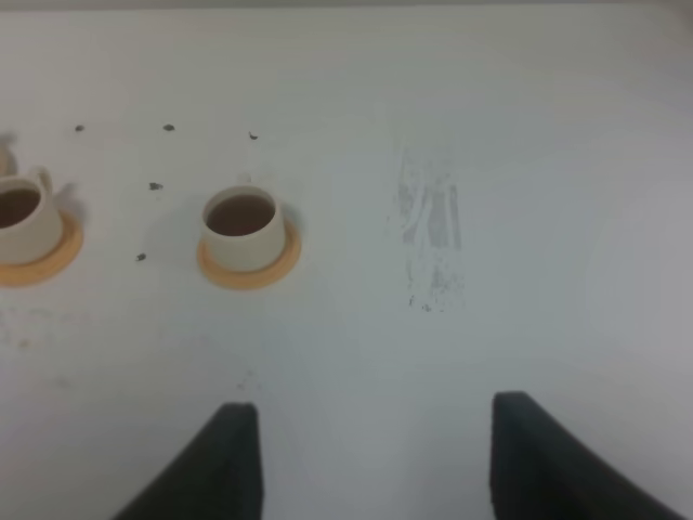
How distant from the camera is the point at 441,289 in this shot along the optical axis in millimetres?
448

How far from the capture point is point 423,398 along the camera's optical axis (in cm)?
39.3

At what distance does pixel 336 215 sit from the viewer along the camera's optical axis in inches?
19.58

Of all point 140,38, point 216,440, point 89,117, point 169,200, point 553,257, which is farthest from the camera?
point 140,38

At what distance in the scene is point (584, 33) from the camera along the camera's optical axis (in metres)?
0.663

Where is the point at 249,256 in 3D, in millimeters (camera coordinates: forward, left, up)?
(429, 62, 5)

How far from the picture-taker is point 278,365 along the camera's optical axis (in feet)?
1.344

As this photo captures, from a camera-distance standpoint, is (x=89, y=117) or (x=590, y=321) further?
(x=89, y=117)

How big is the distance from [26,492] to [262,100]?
37.2cm

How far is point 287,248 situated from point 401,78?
0.792ft

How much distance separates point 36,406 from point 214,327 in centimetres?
11.4

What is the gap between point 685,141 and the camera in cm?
55.0

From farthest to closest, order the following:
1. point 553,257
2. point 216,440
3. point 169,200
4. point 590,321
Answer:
point 169,200, point 553,257, point 590,321, point 216,440

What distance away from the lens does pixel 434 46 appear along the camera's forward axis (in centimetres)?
65.0

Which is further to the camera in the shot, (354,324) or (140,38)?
(140,38)

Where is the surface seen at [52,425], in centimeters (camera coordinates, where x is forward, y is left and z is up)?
(38.5, 17.0, -9.4)

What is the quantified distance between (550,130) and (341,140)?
17.9 cm

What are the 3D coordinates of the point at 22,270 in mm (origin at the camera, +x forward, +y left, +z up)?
(453, 221, -4)

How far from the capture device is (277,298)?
0.445m

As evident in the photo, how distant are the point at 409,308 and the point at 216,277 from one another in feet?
0.445

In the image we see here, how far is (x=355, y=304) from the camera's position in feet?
1.444

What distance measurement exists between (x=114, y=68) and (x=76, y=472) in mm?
404

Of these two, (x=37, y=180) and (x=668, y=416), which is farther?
(x=37, y=180)
